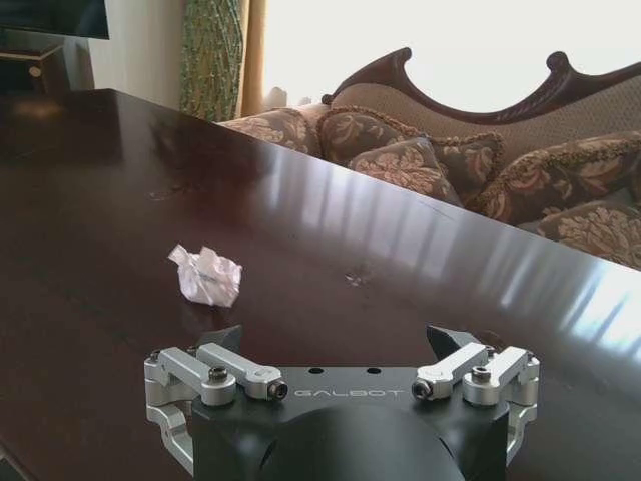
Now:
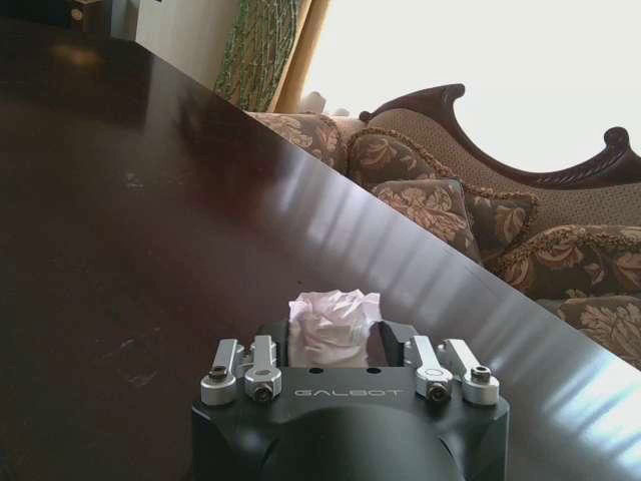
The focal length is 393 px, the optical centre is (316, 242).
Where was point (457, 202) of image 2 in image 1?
[428, 157]
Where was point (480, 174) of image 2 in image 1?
[444, 126]
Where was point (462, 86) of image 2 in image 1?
[408, 49]
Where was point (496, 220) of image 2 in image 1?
[467, 164]
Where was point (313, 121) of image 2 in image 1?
[280, 116]
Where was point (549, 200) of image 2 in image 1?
[511, 134]
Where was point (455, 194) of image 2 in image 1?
[424, 150]
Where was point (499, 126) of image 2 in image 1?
[451, 77]
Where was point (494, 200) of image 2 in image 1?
[461, 147]
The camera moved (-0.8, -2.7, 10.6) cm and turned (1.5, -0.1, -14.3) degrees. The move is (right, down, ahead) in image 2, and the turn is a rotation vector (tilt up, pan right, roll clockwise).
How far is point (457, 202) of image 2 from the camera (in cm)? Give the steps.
In image 1: (428, 157)
Lens distortion: small
Corrected for the turn = (428, 157) rotated by (-1.5, 0.1, 14.3) degrees = (444, 198)
Shift in x = 444 - 457 = -13 px
Pixels from centre = 444 - 316 = 128 px
Depth = (focal length * move right - pixels from centre * move ahead) / shift = (393 * (-0.8) - 128 * 10.6) / (-13) = (-314.4 - 1356.8) / (-13) = -1671.2 / (-13) = 128.6 cm
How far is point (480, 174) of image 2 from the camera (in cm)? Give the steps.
In image 1: (444, 126)
Lens distortion: small
Corrected for the turn = (444, 126) rotated by (-1.5, 0.1, 14.3) degrees = (467, 172)
Shift in x = 467 - 480 = -13 px
Pixels from centre = 467 - 316 = 151 px
Depth = (focal length * move right - pixels from centre * move ahead) / shift = (393 * (-0.8) - 151 * 10.6) / (-13) = (-314.4 - 1600.6) / (-13) = -1915 / (-13) = 147.3 cm
